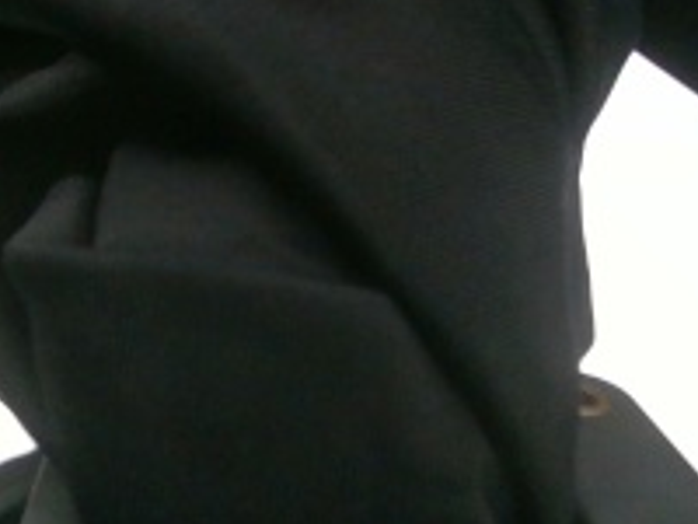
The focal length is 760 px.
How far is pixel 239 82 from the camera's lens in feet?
0.213

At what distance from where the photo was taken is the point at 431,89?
6.9 centimetres

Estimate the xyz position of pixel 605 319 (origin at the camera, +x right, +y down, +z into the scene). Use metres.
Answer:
(0.146, 0.033, 0.468)

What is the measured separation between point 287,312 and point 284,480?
0.014m

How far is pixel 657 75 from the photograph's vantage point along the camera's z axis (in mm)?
658

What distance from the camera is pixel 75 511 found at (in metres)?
0.068

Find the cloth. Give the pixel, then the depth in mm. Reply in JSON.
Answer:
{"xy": [246, 249], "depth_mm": 64}

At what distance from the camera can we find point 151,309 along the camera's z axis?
63 millimetres

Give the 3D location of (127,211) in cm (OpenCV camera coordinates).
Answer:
(-2.0, -0.4, 6.5)

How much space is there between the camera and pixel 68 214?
0.220 ft

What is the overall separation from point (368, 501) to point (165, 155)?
35 millimetres

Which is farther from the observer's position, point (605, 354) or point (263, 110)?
point (605, 354)

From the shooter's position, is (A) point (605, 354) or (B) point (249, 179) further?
(A) point (605, 354)

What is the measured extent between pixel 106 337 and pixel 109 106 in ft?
0.073

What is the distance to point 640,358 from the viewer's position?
1.500 ft

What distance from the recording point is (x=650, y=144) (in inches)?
23.33

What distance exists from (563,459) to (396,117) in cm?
3.3
